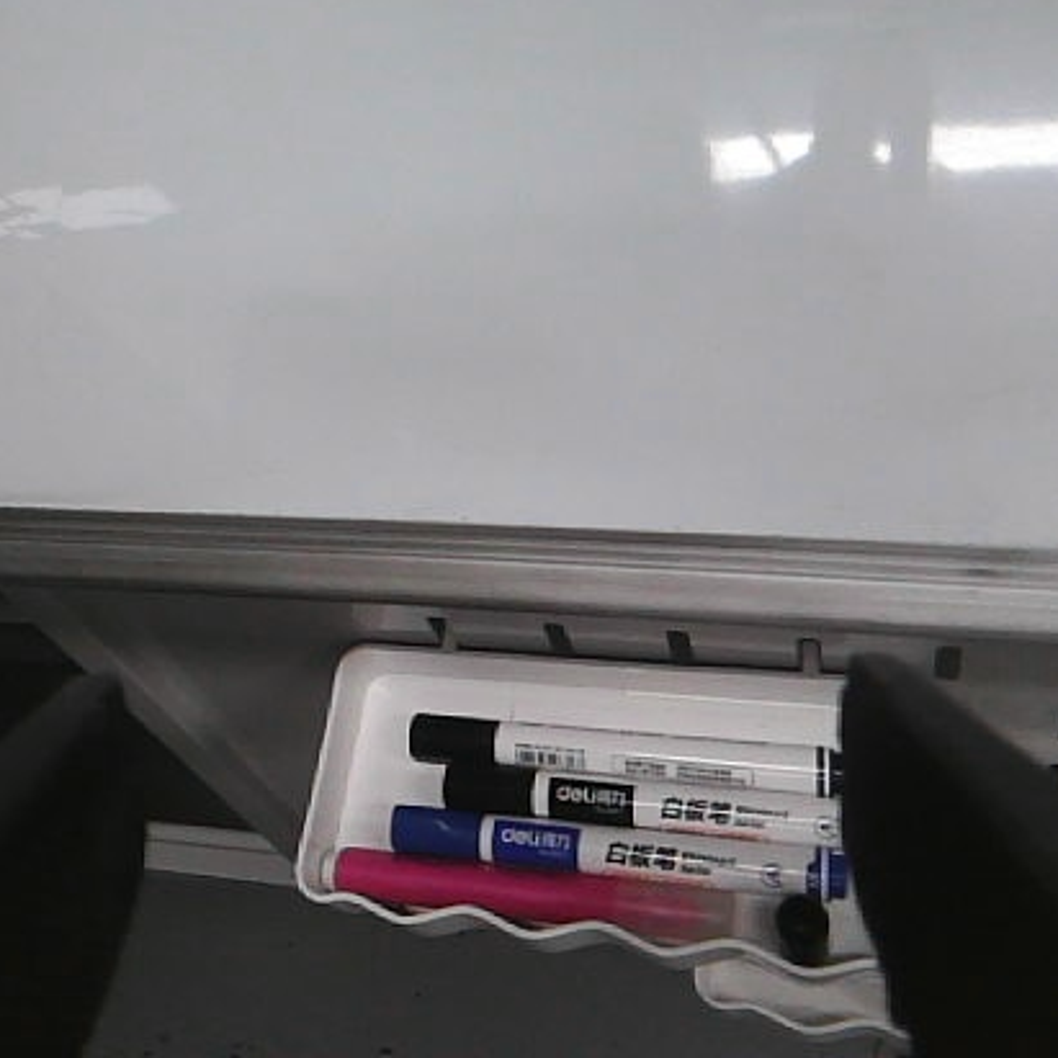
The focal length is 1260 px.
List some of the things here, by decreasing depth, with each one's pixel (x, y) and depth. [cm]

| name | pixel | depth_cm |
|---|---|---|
| blue marker | [415, 830] | 41.8 |
| black marker | [647, 758] | 41.0 |
| black marker | [601, 801] | 40.7 |
| pink marker | [665, 912] | 39.0 |

